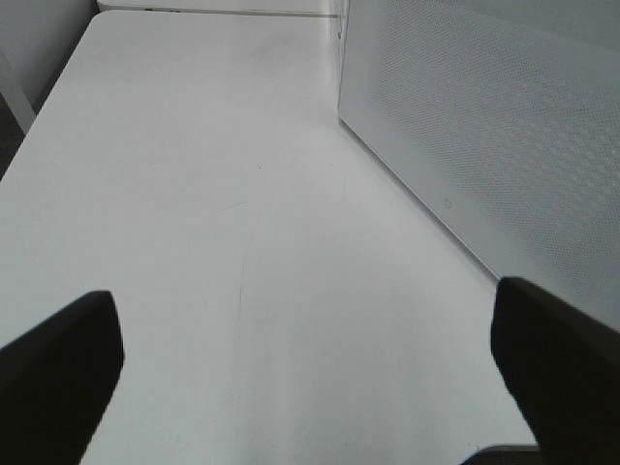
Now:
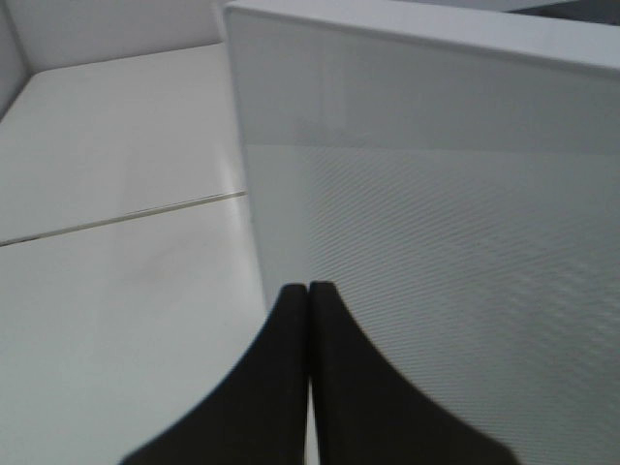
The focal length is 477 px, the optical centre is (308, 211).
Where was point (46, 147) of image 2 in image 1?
out of view
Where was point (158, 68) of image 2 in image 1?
out of view
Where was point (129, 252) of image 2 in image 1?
[245, 38]
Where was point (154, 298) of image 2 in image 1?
[260, 72]
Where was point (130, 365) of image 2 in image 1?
[241, 105]
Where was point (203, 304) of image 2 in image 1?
[293, 83]
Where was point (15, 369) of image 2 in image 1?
[170, 89]
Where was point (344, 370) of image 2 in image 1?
on the gripper
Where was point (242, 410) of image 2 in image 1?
on the gripper
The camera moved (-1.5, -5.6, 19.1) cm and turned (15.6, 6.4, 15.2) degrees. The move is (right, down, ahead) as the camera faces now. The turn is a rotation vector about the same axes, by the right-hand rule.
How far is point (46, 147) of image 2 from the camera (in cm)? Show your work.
Match in image 1: out of view, so can't triangulate
Depth ≈ 70.1 cm
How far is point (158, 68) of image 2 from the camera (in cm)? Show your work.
Match in image 1: out of view, so can't triangulate
Depth ≈ 93.9 cm
